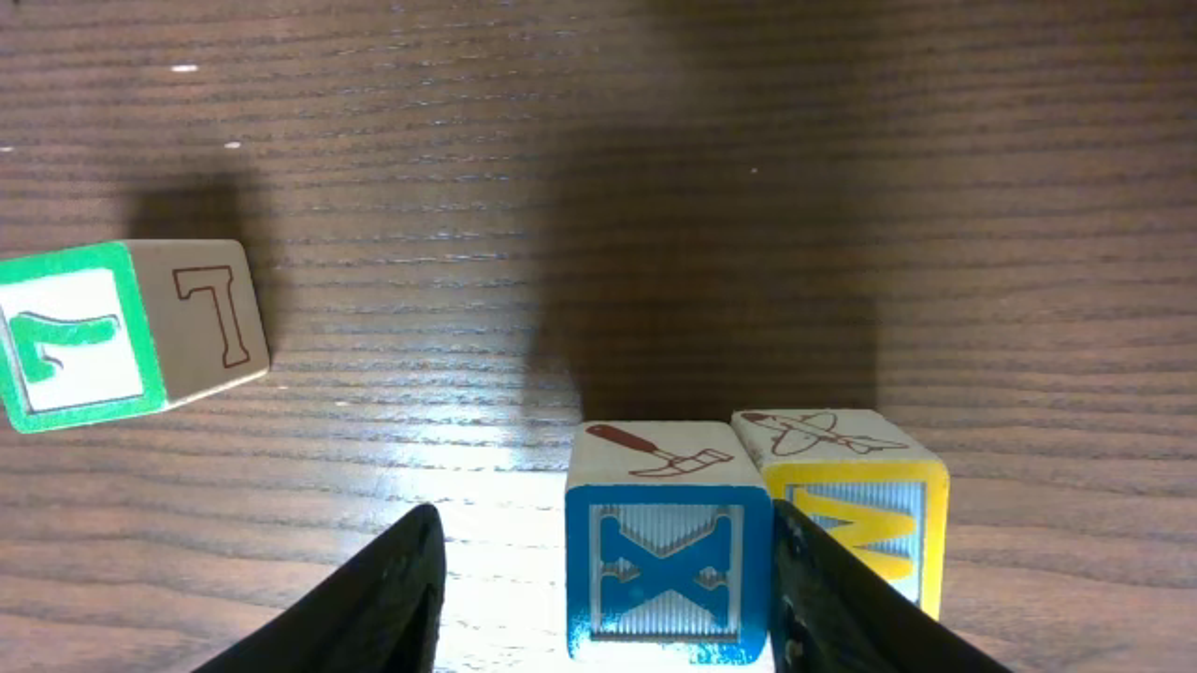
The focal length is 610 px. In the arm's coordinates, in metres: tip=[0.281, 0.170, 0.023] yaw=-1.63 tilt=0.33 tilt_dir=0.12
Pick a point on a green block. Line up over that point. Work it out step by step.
Green block: at (81, 376)
Spot straight below the gripper: (591, 556)
Gap right in the image ≈ -0.088 m
Gap up in the image ≈ 0.026 m
Image right, in the arm's axes = (cos(yaw), sin(yaw)) = (cos(-1.63), sin(-1.63)) = (-0.059, -0.998)
Image up, in the arm's axes = (-sin(yaw), cos(yaw)) = (0.998, -0.059)
Move = gap right · image right + gap up · image up = -0.088 · (-0.059, -0.998) + 0.026 · (0.998, -0.059) = (0.031, 0.086) m
Goal = tip + move = (0.281, 0.170) + (0.031, 0.086) = (0.312, 0.256) m
Length of the move = √(0.031² + 0.086²) = 0.091 m
Lined up before moving (within 0.02 m)? 0.091 ≥ 0.02, so no
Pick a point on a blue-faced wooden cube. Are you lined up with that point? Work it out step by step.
Blue-faced wooden cube: at (666, 496)
Spot straight below the gripper: (591, 556)
Gap right in the image ≈ 0.011 m
Gap up in the image ≈ 0.011 m
Image right, in the arm's axes = (cos(yaw), sin(yaw)) = (cos(-1.63), sin(-1.63)) = (-0.059, -0.998)
Image up, in the arm's axes = (-sin(yaw), cos(yaw)) = (0.998, -0.059)
Move = gap right · image right + gap up · image up = 0.011 · (-0.059, -0.998) + 0.011 · (0.998, -0.059) = (0.010, -0.012) m
Goal = tip + move = (0.281, 0.170) + (0.010, -0.012) = (0.291, 0.158) m
Length of the move = √(0.010² + (-0.012)²) = 0.016 m
Lined up (within 0.02 m)? 0.016 < 0.02, so yes
